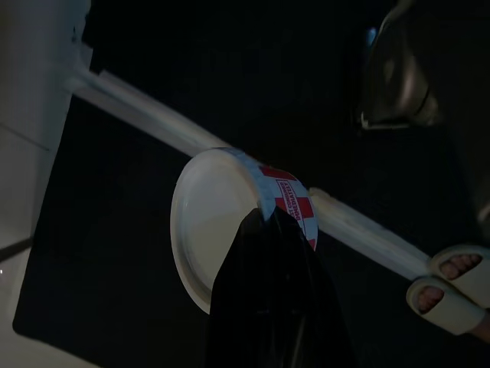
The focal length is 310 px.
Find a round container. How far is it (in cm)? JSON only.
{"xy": [222, 184], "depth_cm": 13.6}
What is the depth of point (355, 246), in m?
0.57
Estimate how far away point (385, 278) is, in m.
0.60
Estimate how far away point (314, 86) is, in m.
0.46
